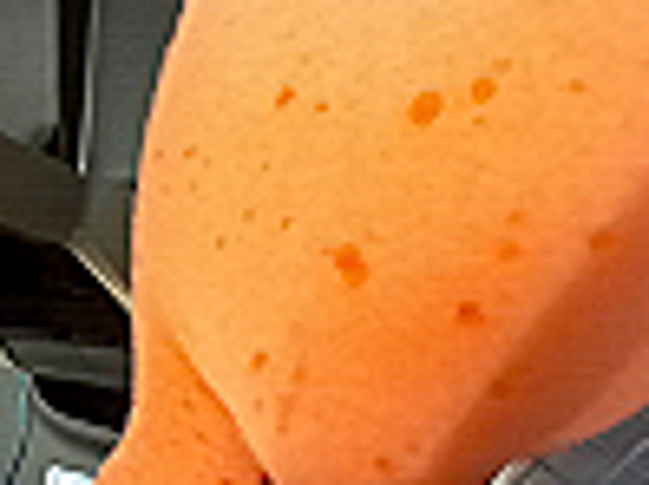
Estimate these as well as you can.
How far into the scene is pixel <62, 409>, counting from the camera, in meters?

0.413 m

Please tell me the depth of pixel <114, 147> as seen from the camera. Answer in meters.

0.442 m

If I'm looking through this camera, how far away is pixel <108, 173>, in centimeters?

44.1 cm

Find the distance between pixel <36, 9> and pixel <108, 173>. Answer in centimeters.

14.3 cm

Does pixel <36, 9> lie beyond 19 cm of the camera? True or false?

True

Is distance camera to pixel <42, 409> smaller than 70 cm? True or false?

True

